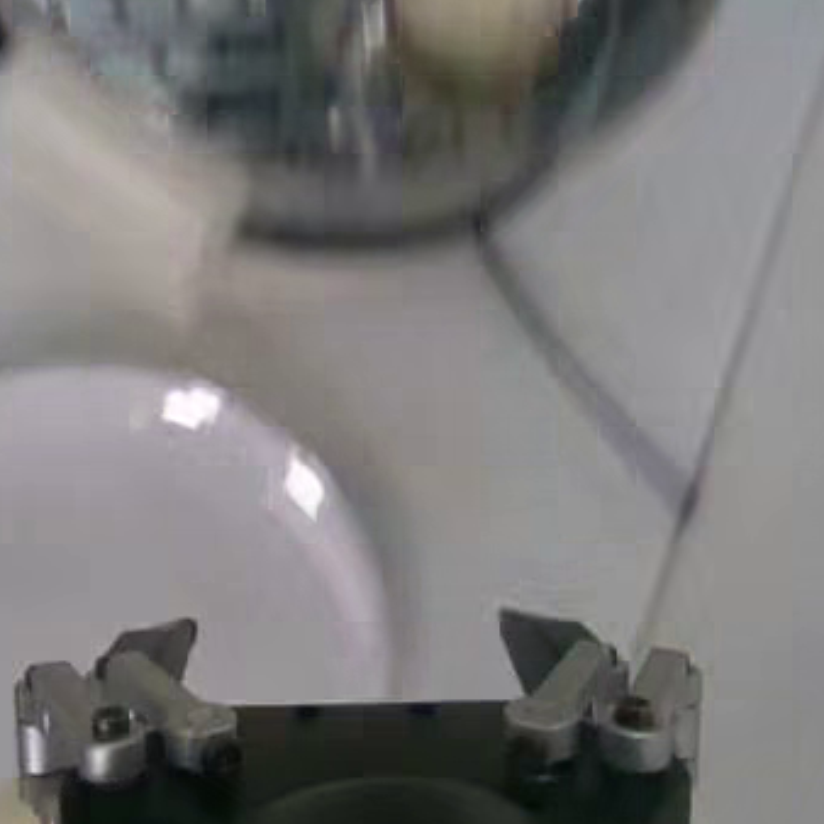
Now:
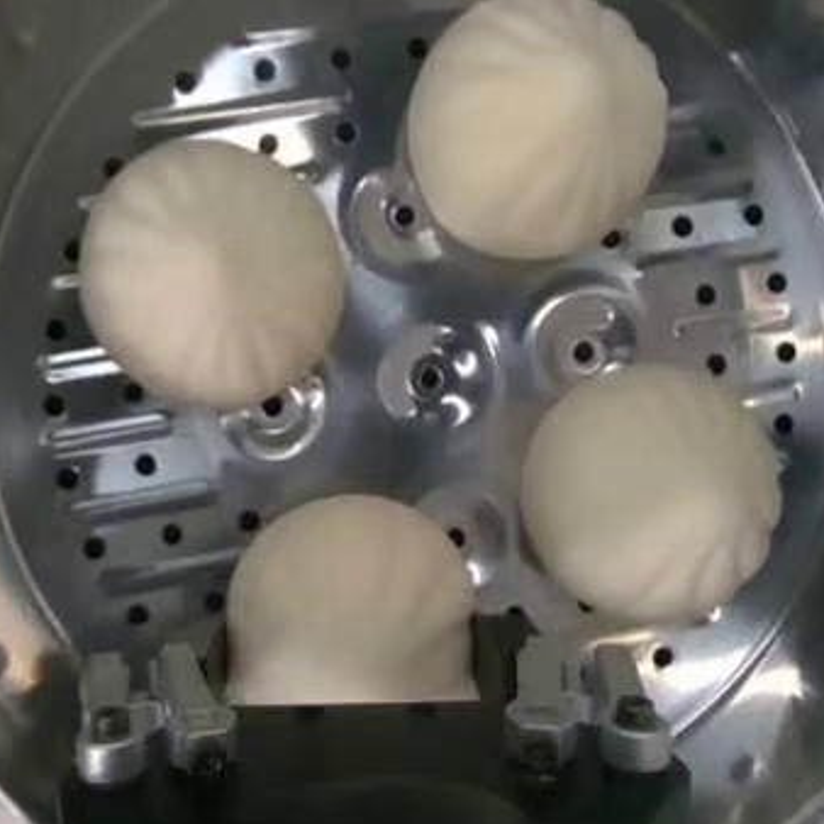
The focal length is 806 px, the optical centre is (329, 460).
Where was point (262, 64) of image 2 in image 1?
out of view
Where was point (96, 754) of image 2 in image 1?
on the gripper
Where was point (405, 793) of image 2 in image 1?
on the gripper
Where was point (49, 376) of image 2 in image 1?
out of view
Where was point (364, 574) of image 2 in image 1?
out of view
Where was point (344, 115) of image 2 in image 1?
out of view
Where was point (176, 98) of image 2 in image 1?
out of view
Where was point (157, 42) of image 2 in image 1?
out of view
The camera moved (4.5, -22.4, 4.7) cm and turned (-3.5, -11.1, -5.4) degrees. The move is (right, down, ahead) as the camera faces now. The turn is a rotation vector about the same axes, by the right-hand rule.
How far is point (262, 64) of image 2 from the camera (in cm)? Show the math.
Match in image 1: out of view, so can't triangulate
Estimated depth ≈ 25.3 cm
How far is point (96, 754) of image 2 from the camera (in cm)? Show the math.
Match in image 1: it moves with the camera, so can't triangulate
Estimated depth ≈ 13.7 cm
